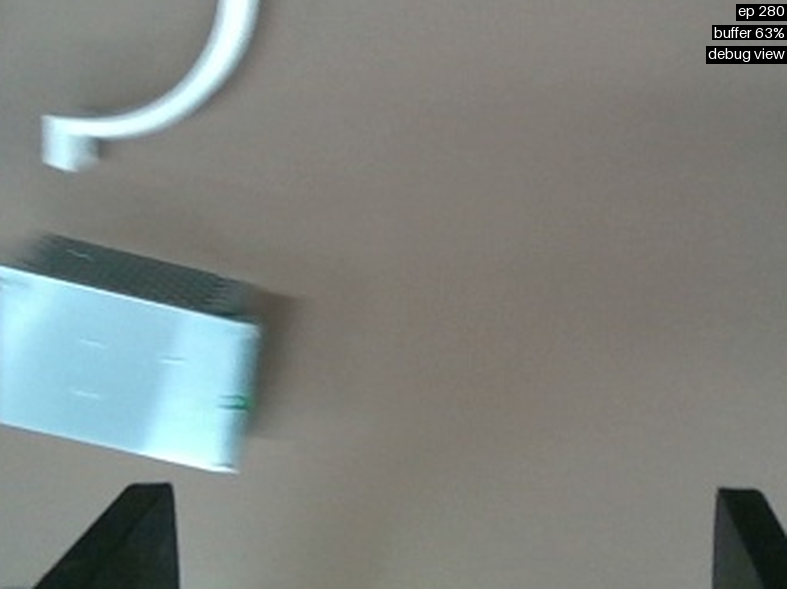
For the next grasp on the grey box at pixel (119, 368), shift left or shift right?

left

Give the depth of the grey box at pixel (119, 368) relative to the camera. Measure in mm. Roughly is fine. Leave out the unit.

462

